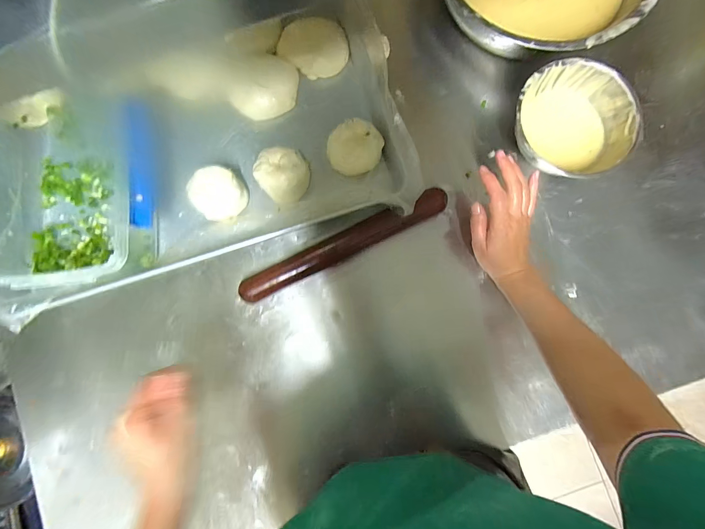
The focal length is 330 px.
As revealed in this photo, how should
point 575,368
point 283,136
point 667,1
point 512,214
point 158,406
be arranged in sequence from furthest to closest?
point 667,1
point 283,136
point 512,214
point 575,368
point 158,406

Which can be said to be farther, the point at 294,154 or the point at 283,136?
the point at 283,136

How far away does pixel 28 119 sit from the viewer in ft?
1.631

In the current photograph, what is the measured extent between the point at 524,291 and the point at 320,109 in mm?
395

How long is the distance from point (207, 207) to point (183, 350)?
0.694ft

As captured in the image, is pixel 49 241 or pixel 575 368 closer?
pixel 575 368

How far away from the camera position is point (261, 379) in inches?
19.05

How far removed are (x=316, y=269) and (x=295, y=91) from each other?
0.280 meters

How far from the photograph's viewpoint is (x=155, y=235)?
1.641ft

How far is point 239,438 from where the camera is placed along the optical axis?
18.60 inches

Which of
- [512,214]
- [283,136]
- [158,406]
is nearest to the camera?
[158,406]

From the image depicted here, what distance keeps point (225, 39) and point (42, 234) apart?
40.0 centimetres

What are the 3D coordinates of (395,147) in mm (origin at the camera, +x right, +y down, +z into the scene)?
(60, -165, 466)

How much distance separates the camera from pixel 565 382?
367 mm

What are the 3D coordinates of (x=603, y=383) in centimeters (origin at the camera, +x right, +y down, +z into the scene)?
(25.8, 12.2, 33.9)

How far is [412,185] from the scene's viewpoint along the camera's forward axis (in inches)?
17.88

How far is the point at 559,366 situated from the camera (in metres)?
0.374

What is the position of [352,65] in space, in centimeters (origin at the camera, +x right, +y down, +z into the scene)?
(0.0, -31.1, 51.5)

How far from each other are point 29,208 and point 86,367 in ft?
0.852

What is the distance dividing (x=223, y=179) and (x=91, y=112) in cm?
26.1

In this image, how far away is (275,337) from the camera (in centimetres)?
49.4

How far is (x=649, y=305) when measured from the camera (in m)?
0.486
